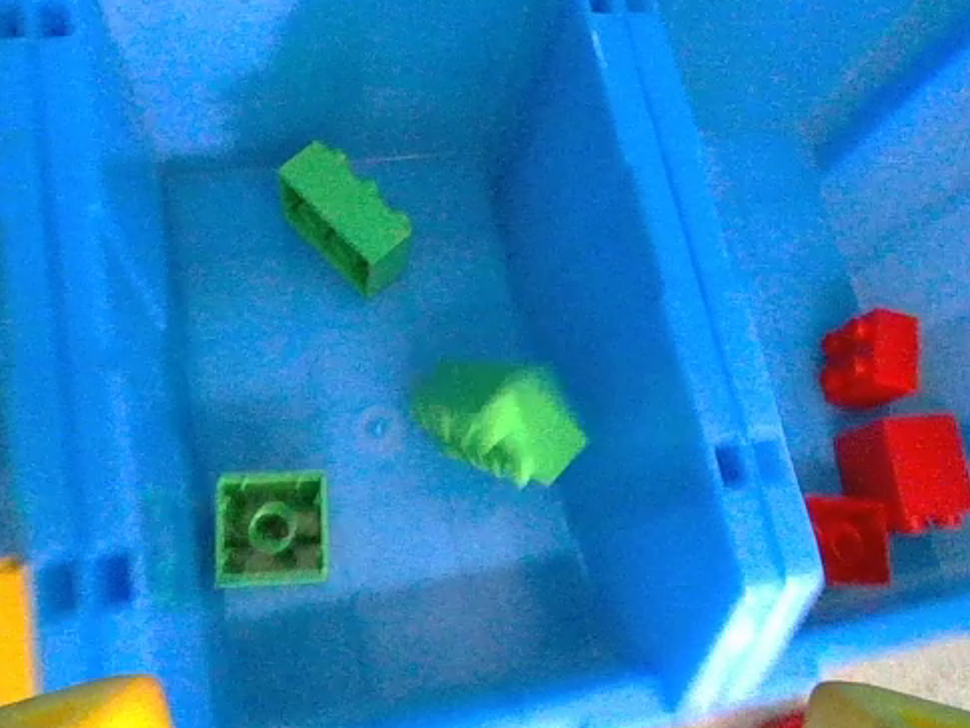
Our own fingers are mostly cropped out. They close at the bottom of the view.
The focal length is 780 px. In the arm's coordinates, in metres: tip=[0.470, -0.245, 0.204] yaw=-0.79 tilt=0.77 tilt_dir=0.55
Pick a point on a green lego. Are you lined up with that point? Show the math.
Green lego: pixel (337, 211)
Where the gripper would land if lowered vertically: (369, 678)
Gap right in the picture ≈ -0.021 m
Gap up in the picture ≈ 0.155 m
Picture right, in the arm's axes = (cos(yaw), sin(yaw)) = (cos(-0.79), sin(-0.79)) = (0.704, -0.710)
Picture up, in the arm's axes = (-sin(yaw), cos(yaw)) = (0.710, 0.704)
Move = gap right × picture right + gap up × picture up = -0.021 × (0.704, -0.710) + 0.155 × (0.710, 0.704) = (0.095, 0.124) m
Target = tip + move = (0.470, -0.245) + (0.095, 0.124) = (0.565, -0.121) m
Distance to move = √(0.095² + 0.124²) = 0.156 m
Lined up (within 0.02 m)? 0.156 ≥ 0.02, so no
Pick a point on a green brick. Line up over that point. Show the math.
Green brick: pixel (502, 418)
Where the gripper would land if lowered vertically: (369, 678)
Gap right in the picture ≈ 0.029 m
Gap up in the picture ≈ 0.073 m
Picture right, in the arm's axes = (cos(yaw), sin(yaw)) = (cos(-0.79), sin(-0.79)) = (0.704, -0.710)
Picture up, in the arm's axes = (-sin(yaw), cos(yaw)) = (0.710, 0.704)
Move = gap right × picture right + gap up × picture up = 0.029 × (0.704, -0.710) + 0.073 × (0.710, 0.704) = (0.072, 0.031) m
Target = tip + move = (0.470, -0.245) + (0.072, 0.031) = (0.542, -0.214) m
Distance to move = √(0.072² + 0.031²) = 0.078 m
Already lined up (within 0.02 m)? 0.078 ≥ 0.02, so no
